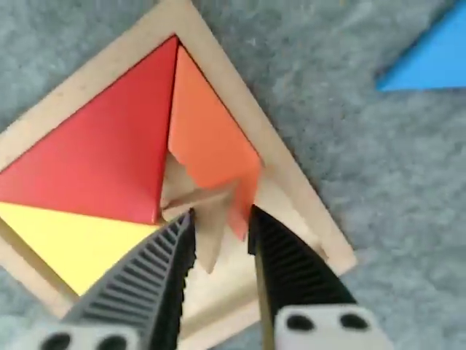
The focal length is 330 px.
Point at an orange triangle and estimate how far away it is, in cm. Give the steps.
Position in the image: (207, 139)
Endpoints: (180, 163), (237, 123)
Apparent size = √((237 - 180)² + (163 - 123)²) = 70 px
True size ≈ 2.6 cm
Distance from the camera = focal length · true size / apparent size = 330 · 2.6 / 70 = 12.3 cm
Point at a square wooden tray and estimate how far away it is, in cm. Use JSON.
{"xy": [287, 179], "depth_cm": 12.7}
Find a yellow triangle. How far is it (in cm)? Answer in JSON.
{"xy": [73, 244], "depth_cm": 13.2}
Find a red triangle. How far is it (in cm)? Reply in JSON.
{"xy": [103, 156], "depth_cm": 12.0}
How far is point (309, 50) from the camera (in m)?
0.117
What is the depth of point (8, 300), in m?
0.149
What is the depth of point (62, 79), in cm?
11.9
